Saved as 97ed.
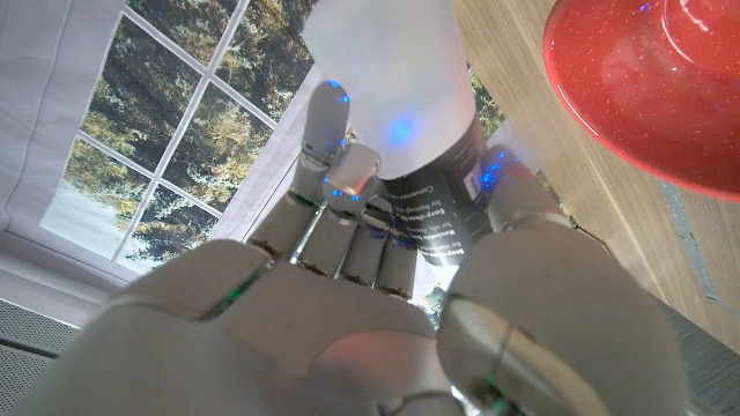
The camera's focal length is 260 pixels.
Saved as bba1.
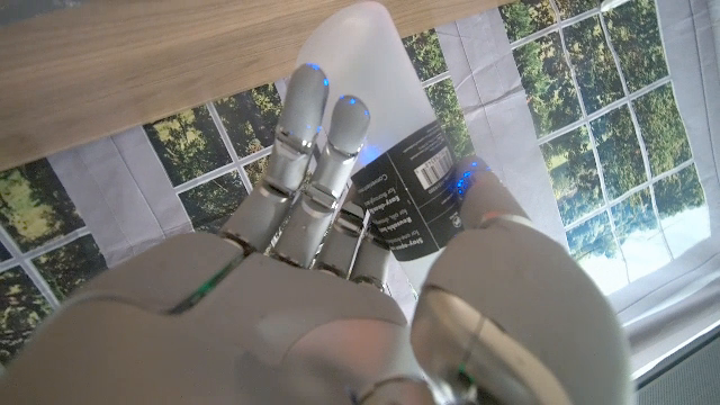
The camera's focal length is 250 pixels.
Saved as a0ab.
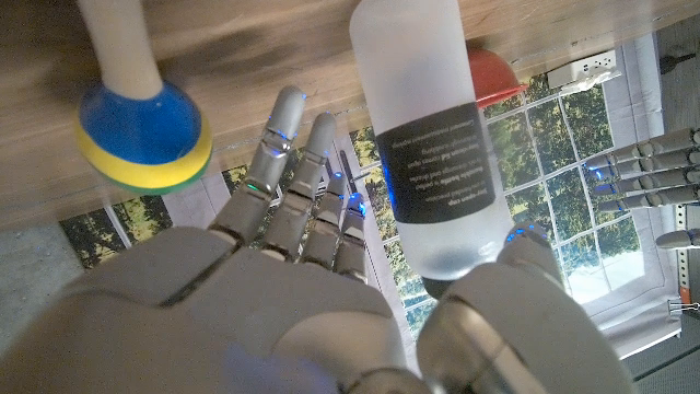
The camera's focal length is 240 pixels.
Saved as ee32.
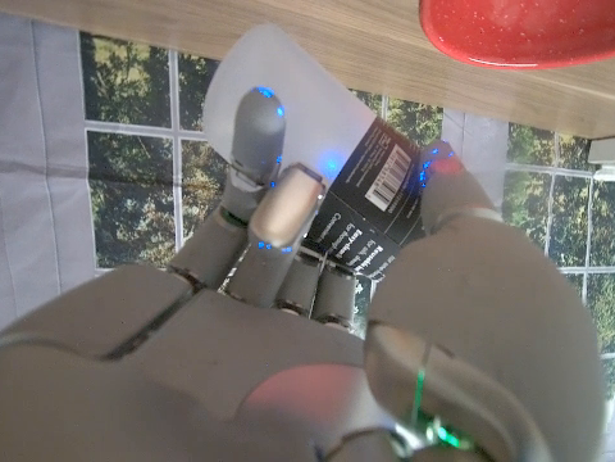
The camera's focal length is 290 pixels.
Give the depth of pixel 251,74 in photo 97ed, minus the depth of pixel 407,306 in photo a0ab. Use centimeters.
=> -30.3 cm
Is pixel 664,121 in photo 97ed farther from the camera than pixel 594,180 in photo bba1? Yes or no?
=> No
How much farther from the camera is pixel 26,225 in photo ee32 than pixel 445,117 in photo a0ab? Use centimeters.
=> 33.3 cm
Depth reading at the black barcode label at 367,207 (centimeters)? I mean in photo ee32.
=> 11.2 cm
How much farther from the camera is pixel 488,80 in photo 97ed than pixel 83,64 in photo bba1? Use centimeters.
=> 18.8 cm
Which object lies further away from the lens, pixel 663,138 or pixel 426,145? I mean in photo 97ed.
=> Pixel 663,138
